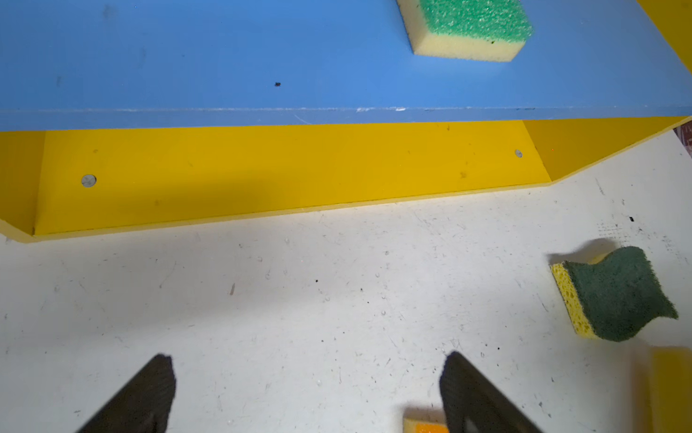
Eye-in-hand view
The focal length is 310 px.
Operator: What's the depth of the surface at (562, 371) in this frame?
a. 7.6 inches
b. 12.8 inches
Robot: b
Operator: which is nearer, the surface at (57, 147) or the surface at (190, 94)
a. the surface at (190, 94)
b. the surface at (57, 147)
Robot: a
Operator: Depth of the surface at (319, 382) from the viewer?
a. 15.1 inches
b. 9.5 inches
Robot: b
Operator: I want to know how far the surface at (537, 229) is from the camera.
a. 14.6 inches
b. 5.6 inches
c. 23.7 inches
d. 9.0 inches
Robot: a
